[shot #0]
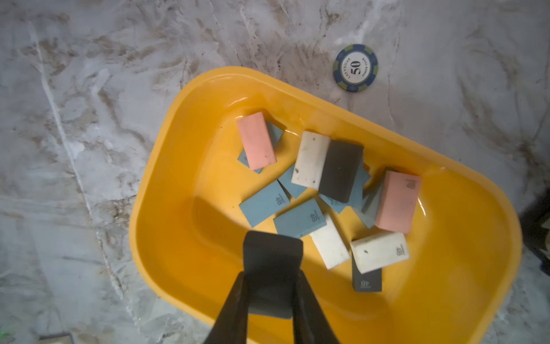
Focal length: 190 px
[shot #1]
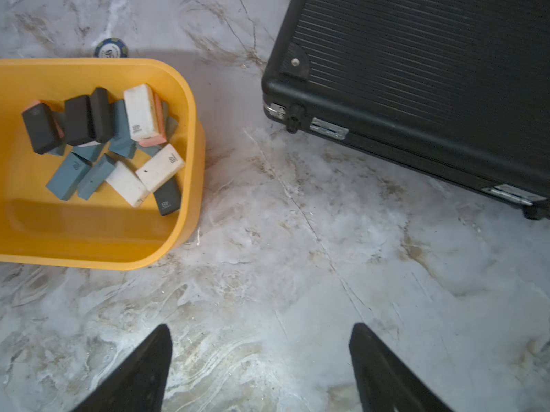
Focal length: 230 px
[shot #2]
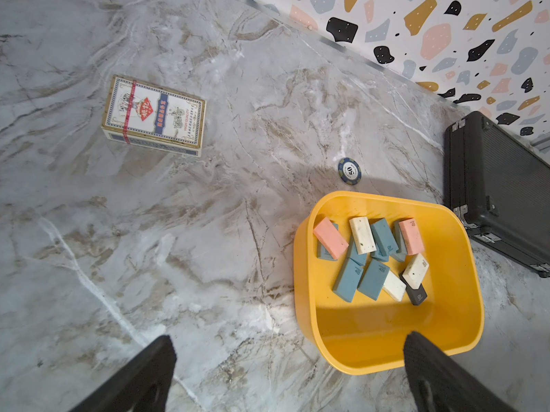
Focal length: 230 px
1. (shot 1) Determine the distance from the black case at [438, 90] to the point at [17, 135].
42.1 centimeters
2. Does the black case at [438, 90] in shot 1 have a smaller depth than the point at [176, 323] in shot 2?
yep
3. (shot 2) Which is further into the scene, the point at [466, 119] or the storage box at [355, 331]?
the point at [466, 119]
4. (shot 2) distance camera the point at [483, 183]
34.7 centimeters
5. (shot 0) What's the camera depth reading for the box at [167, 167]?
14.5 centimeters
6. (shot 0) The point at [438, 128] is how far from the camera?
17.9 centimeters
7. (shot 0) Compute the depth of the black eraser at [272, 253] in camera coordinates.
7.9 centimeters
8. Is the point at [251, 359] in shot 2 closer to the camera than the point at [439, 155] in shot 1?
nope
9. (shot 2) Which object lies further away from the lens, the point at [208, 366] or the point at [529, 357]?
the point at [529, 357]
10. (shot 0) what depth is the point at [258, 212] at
18.2 centimeters
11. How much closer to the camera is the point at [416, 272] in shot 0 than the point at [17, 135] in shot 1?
6.9 centimeters
